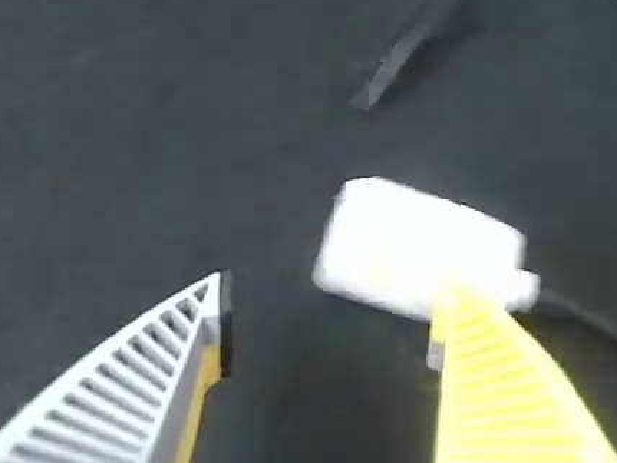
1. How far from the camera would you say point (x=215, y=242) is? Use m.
approximately 0.196 meters
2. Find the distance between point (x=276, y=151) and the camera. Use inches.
approximately 8.4 inches
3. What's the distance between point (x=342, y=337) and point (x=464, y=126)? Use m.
approximately 0.090 meters
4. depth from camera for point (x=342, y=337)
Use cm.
approximately 18.9 centimeters
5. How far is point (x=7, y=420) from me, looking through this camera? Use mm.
approximately 165 millimeters
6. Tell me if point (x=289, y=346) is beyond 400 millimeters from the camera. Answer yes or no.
no
